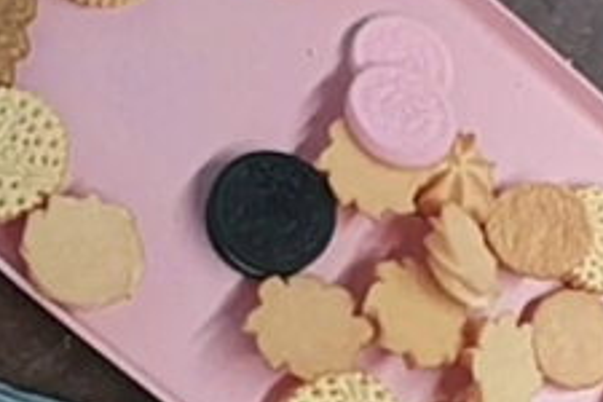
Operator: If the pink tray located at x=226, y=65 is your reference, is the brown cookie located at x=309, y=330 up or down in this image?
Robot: down
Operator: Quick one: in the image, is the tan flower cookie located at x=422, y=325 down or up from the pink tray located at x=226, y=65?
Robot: down
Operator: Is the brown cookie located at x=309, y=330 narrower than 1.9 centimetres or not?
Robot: nope
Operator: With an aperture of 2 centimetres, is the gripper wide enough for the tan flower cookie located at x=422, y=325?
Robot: nope
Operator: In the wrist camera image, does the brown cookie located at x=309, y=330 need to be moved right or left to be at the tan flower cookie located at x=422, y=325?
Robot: right
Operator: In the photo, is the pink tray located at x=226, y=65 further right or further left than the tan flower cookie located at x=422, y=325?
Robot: left
